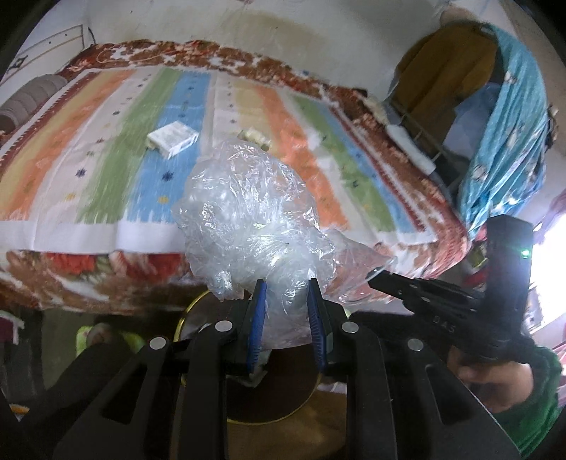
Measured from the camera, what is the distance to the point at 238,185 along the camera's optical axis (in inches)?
4.76

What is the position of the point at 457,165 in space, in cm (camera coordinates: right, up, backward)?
(94.7, 38.1, -87.7)

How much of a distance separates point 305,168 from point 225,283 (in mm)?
458

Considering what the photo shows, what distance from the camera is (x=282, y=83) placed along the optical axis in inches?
36.23

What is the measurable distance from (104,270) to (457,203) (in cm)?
128.0

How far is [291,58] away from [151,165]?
1.158 metres

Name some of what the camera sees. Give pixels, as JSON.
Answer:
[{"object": "crumpled clear plastic bag", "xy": [244, 212]}, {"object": "blue cloth", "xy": [506, 134]}]

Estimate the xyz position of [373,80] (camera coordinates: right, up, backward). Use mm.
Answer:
(602, 1061, -1137)

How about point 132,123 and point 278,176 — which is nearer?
point 278,176

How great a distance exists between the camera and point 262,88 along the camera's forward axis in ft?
2.562

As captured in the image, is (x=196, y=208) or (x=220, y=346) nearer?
(x=220, y=346)

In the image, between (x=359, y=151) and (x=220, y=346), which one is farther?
(x=359, y=151)

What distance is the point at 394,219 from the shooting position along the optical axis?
1.840 ft

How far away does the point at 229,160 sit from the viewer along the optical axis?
12.7 centimetres

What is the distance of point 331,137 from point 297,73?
63.5cm

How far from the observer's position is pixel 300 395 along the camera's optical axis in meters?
0.286

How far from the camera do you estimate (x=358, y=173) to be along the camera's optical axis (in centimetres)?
63.6

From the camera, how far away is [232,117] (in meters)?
0.531
